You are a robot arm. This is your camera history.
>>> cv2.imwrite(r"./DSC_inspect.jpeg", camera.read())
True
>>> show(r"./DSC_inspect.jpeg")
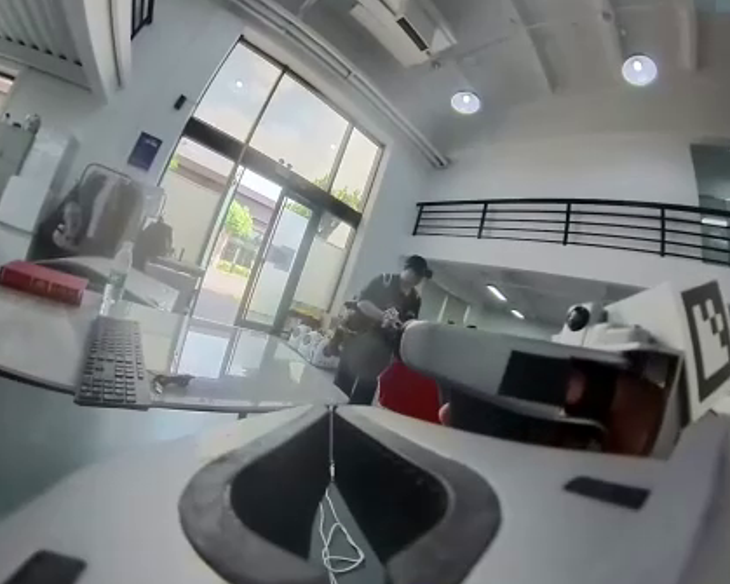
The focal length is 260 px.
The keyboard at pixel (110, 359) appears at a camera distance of 0.37 m.
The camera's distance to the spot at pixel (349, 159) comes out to 4.99 m.
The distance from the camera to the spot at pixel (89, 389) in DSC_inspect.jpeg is 0.27 m.
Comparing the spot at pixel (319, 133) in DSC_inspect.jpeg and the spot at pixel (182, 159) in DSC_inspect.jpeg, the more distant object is the spot at pixel (319, 133) in DSC_inspect.jpeg.
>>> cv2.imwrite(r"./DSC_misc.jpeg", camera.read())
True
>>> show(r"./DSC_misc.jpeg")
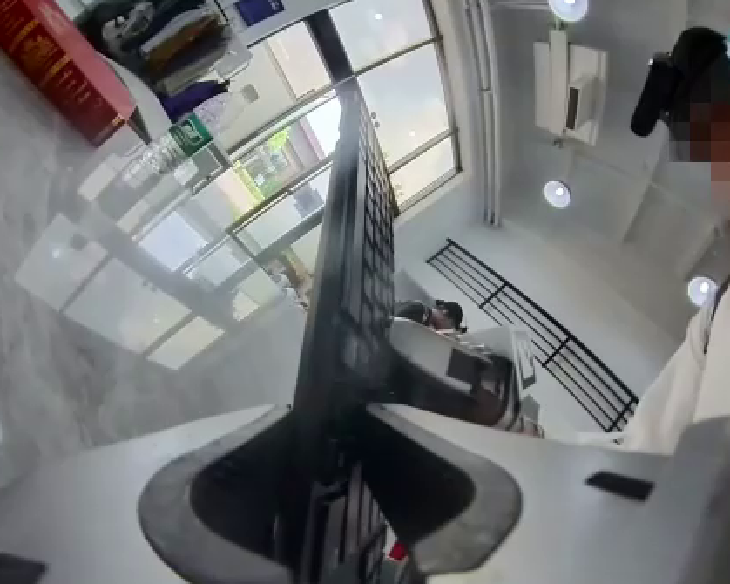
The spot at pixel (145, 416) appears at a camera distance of 0.10 m.
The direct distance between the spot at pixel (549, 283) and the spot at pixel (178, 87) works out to 6.34 m.
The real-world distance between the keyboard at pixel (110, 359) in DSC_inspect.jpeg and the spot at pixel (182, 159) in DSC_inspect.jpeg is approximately 3.90 m.
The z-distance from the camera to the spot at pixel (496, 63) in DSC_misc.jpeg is 3.13 m.
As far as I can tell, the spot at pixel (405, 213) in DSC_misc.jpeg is 4.98 m from the camera.
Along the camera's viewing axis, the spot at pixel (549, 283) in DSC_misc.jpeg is 4.82 m out.
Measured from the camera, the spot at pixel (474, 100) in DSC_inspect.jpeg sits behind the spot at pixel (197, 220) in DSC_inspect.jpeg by 0.72 m.
